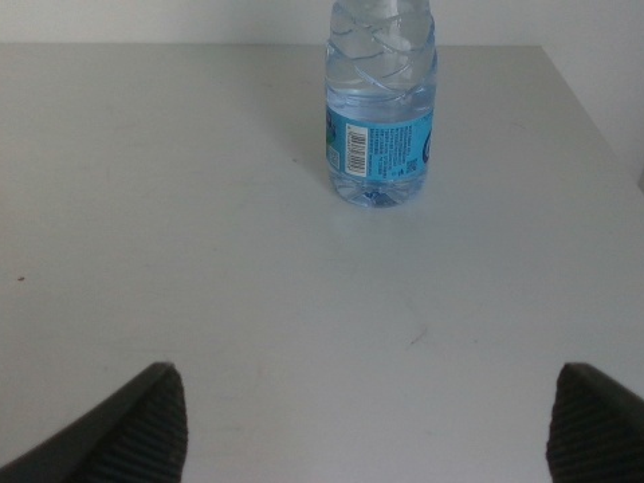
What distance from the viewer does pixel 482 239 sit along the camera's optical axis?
1.126 ft

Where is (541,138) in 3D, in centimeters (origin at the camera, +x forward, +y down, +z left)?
(43.5, -7.4, -15.8)

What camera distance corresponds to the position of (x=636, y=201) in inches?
14.54

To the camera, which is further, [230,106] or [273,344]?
[230,106]

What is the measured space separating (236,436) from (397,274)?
0.123 metres

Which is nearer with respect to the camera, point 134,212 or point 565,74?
point 134,212

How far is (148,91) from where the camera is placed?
513 mm

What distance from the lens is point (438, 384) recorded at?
0.862 feet

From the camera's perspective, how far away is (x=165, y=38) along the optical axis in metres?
0.601

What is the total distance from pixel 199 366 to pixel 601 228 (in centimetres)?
23.7

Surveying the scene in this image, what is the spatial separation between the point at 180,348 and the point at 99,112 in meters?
0.273

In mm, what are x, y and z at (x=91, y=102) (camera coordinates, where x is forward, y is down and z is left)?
(498, -112, 186)

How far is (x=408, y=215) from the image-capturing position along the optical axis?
365 mm

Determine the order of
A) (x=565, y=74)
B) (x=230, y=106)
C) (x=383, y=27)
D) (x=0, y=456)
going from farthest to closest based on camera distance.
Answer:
(x=565, y=74), (x=230, y=106), (x=383, y=27), (x=0, y=456)

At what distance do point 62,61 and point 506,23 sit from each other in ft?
1.361

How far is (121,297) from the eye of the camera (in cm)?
31.4

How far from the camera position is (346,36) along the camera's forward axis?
0.324 metres
